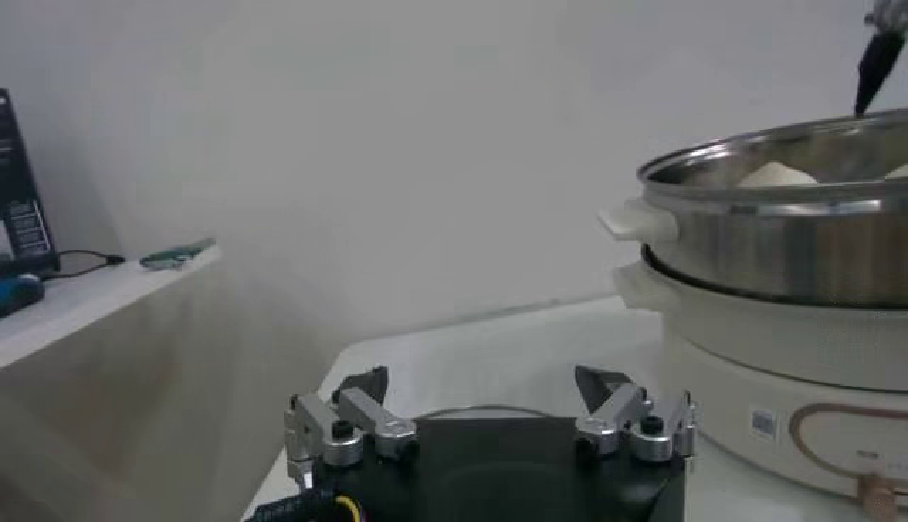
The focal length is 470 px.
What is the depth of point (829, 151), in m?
0.438
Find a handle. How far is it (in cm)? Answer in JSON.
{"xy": [634, 221], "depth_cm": 35.1}
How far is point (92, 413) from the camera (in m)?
0.811
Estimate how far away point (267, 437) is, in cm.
81.3
